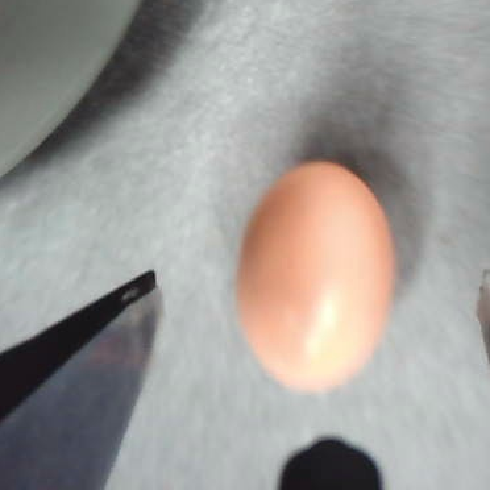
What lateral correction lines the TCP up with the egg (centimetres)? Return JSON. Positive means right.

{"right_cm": -0.1}

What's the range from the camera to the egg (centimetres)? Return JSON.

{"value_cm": 15.2}

